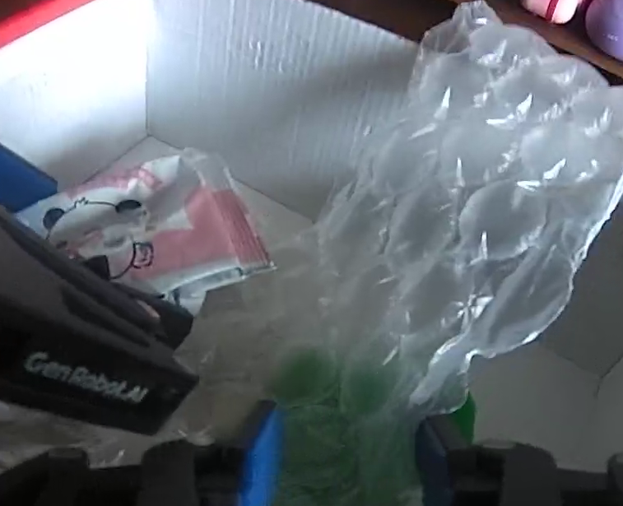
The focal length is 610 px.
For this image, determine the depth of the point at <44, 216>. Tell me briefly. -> The camera is 20.8 cm from the point at <44, 216>.
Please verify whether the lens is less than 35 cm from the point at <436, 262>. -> Yep
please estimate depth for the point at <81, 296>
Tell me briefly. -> Its depth is about 11.3 cm.
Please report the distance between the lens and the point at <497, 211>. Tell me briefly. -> It's 18.2 cm away.
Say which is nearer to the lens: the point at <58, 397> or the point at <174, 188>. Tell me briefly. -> The point at <58, 397> is nearer.
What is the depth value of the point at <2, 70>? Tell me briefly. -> 21.6 cm from the camera.
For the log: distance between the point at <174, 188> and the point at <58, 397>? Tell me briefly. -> Roughly 12.9 cm.
